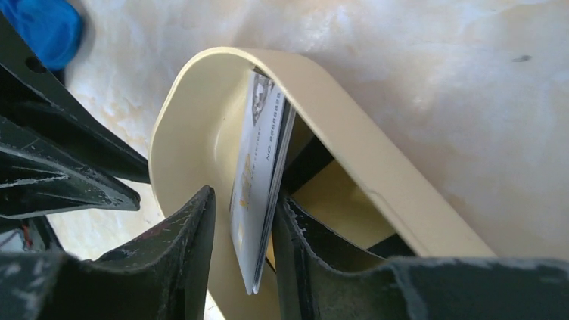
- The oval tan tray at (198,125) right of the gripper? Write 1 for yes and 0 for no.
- 0
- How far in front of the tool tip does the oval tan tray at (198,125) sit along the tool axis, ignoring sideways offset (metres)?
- 0.033 m
